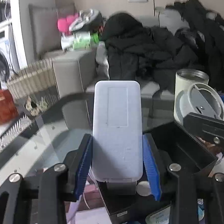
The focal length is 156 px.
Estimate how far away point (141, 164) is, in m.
0.114
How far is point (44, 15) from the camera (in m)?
1.119
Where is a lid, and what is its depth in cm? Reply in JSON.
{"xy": [202, 104], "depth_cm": 12.3}
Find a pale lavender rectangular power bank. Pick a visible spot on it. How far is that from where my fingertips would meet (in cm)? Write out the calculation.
Where the fingertips would meet: at (117, 138), depth: about 13.1 cm
Pale lavender rectangular power bank: at (117, 132), depth: about 11.9 cm
Forward = object depth - fingertip depth = 11.9 - 13.1 = -1.2 cm
Right of the fingertips: about 0.0 cm
Down from the fingertips: about -0.8 cm
Total distance = sqrt(forward^2 + right^2 + down^2) = sqrt((-1.2)^2 + 0.0^2 + (-0.8)^2) = 1.4 cm
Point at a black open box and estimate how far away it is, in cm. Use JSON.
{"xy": [192, 152], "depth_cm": 24.2}
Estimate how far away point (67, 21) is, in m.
1.169
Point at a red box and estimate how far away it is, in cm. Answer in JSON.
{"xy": [1, 106], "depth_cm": 107.6}
